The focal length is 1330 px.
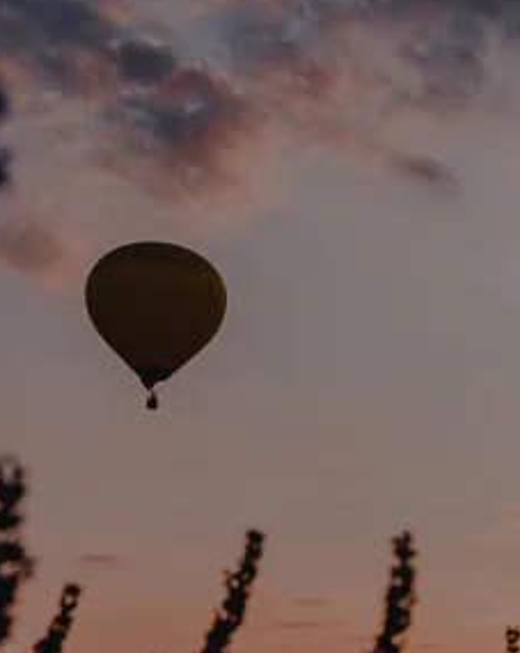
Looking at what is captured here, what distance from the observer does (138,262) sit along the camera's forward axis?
29.6 meters

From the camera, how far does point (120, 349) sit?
97.4 feet

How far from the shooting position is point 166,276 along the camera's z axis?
96.5ft

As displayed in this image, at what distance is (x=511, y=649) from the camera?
13071mm

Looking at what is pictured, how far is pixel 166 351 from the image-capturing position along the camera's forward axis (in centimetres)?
2946

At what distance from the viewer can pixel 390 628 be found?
7.61 metres
